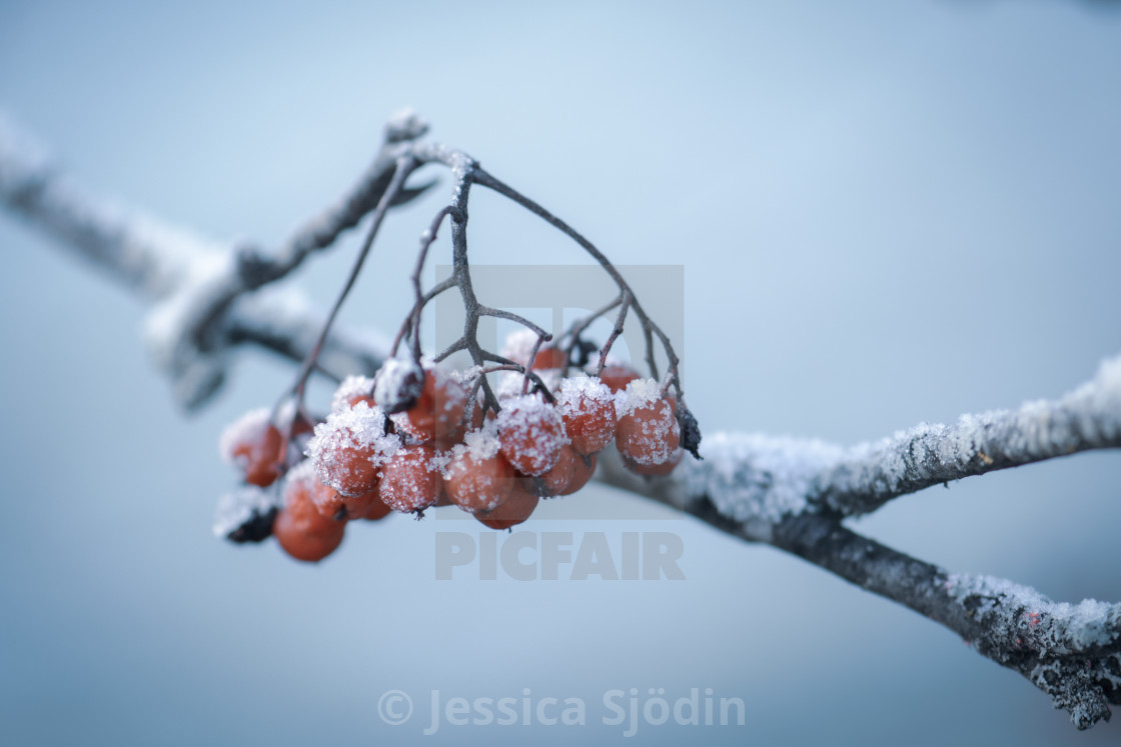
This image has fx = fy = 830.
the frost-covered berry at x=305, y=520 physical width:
0.9 centimetres
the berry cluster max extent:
4.9 centimetres
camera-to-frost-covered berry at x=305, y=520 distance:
10.2 centimetres
